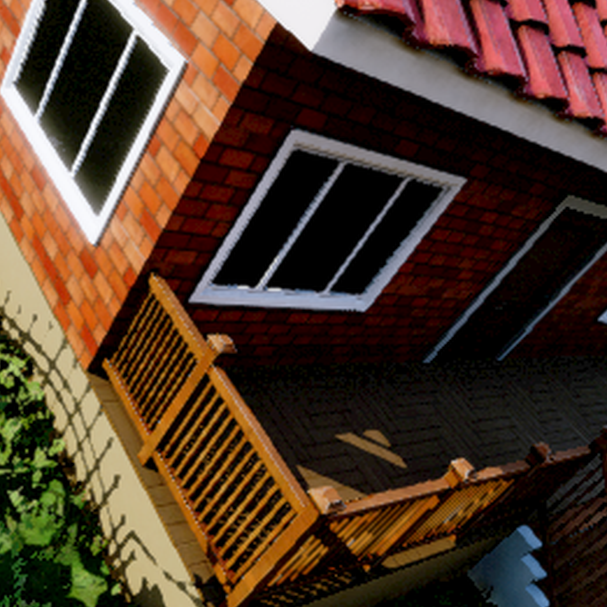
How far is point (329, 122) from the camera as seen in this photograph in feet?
15.3

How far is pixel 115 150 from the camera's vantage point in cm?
492

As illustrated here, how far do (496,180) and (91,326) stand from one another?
11.4ft

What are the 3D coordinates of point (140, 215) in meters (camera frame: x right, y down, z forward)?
(-1.05, -0.55, 4.66)

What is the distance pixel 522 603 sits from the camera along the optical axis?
21.6 feet

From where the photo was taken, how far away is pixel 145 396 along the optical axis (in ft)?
15.6

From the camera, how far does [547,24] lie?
4.72m

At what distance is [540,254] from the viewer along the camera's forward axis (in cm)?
802

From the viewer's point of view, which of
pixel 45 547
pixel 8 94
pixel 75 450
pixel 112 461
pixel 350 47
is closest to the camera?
pixel 350 47

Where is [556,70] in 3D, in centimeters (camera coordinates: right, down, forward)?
(148, -137, 463)

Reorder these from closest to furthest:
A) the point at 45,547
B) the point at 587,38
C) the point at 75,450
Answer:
1. the point at 45,547
2. the point at 75,450
3. the point at 587,38

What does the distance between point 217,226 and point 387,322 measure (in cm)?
271

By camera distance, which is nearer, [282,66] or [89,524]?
[282,66]

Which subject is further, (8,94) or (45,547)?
(8,94)

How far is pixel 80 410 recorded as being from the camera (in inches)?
200

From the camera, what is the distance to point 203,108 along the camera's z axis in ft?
14.1

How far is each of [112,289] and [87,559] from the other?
5.76 feet

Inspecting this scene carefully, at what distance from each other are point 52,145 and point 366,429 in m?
3.46

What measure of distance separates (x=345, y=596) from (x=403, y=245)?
2.80 meters

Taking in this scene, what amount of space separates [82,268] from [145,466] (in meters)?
1.46

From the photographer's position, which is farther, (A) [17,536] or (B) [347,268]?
(B) [347,268]

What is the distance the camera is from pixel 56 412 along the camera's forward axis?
5.28 m

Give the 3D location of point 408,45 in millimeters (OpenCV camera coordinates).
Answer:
(481, -1224, 3661)
